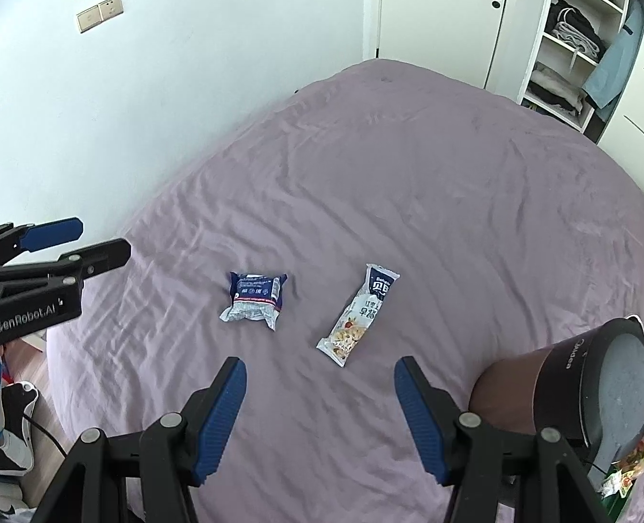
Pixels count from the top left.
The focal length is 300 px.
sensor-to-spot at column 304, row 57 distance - 142.3 cm.
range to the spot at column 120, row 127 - 84.5 cm.
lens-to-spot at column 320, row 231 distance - 46.3 cm.
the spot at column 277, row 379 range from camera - 34.3 cm.
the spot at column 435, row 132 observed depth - 62.8 cm.
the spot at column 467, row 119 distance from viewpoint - 67.6 cm.
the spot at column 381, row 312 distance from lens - 38.9 cm.
